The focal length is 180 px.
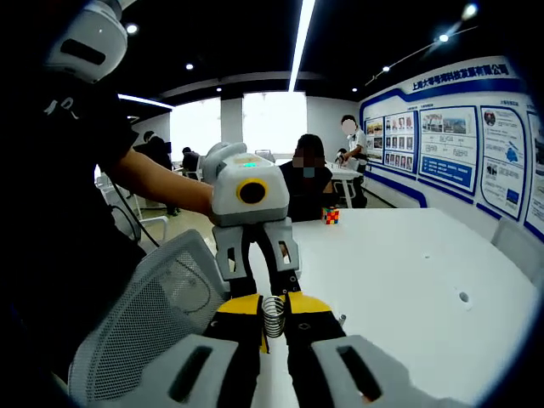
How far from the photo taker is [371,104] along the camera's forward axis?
327.9 centimetres

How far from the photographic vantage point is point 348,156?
2.39 m

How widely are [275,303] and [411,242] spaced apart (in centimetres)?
64.5

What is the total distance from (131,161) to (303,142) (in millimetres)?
907

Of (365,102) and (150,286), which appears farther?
(365,102)

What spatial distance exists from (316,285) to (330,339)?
1.177 feet

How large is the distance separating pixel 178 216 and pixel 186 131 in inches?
112.09

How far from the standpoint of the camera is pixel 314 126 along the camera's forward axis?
424.4 centimetres

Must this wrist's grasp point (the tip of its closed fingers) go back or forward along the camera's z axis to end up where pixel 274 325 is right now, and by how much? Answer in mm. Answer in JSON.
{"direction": "back", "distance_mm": 25}

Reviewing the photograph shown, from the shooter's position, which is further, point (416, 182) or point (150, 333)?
point (416, 182)

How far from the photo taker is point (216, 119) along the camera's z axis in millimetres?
4234

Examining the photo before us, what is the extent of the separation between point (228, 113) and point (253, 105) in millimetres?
712

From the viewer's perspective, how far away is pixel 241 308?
0.08 m

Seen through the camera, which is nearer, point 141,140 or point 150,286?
point 150,286

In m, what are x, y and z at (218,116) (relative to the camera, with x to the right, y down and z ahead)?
(-1.543, -2.530, 4.210)

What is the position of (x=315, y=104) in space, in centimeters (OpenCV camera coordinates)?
(106.9, -277.8, 405.8)

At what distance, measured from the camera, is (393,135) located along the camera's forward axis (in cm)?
266.7

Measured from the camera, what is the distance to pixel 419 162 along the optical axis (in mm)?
2071

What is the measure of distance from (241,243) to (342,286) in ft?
1.02

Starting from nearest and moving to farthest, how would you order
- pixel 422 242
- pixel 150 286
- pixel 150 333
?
pixel 150 333 → pixel 150 286 → pixel 422 242

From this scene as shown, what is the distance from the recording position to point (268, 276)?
16.60 inches

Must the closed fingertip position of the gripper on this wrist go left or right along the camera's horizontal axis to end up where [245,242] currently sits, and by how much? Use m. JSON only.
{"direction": "left", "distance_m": 0.035}

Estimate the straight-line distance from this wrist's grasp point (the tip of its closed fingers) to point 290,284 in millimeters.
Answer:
24

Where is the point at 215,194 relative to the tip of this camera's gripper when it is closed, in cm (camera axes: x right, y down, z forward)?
(-6.0, -7.7, 3.7)

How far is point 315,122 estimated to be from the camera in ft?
13.82

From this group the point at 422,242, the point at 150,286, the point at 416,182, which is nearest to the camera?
the point at 150,286

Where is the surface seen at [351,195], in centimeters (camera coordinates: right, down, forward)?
(111.6, -21.3, 245.6)
